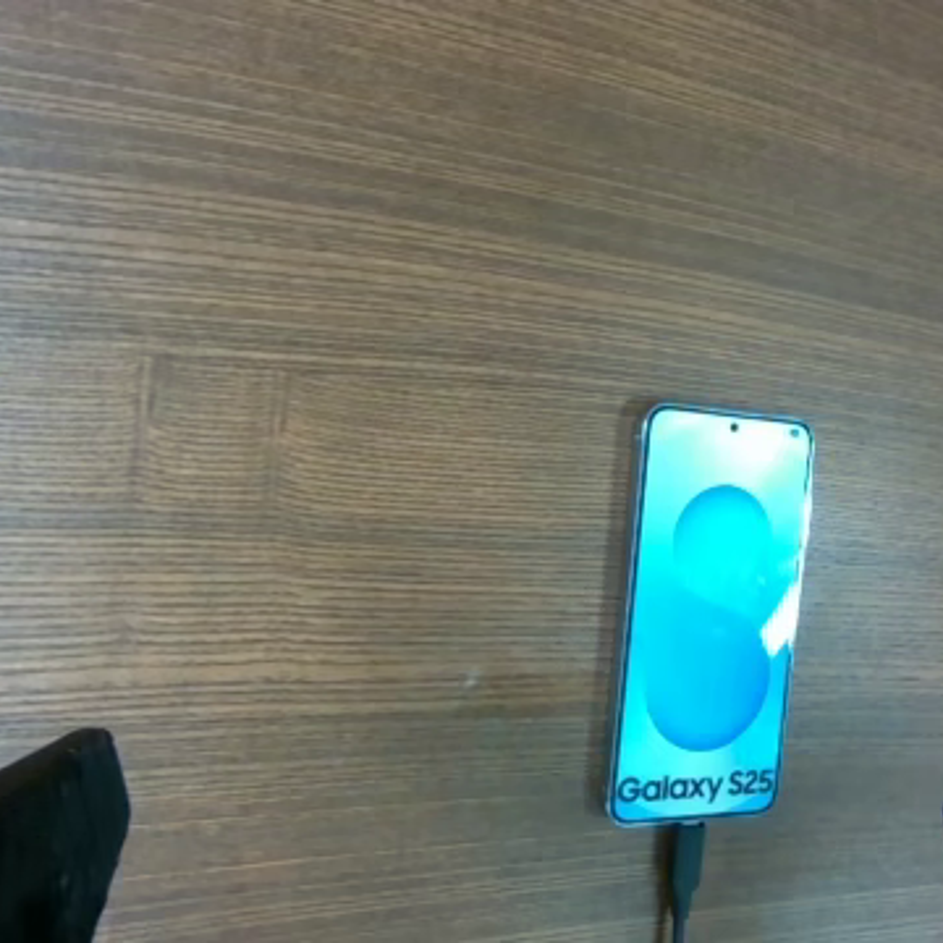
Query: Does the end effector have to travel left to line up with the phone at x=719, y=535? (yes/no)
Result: No.
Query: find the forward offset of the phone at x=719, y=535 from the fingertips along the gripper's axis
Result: Roughly 19 cm ahead of the tips.
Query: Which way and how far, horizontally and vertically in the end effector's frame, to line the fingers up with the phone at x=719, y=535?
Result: It's 6 cm right and 8 cm down in the gripper's frame.
